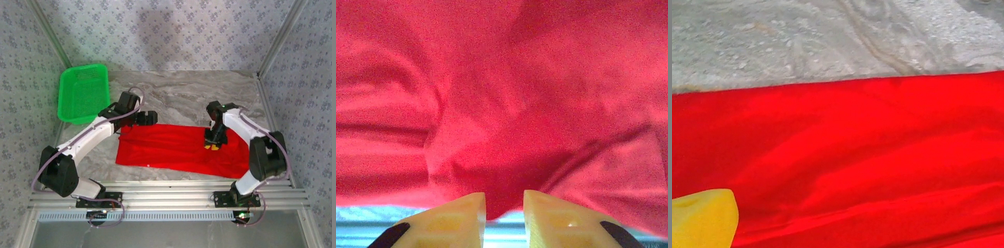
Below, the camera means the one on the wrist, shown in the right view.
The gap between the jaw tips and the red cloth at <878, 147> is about 15.3 cm.
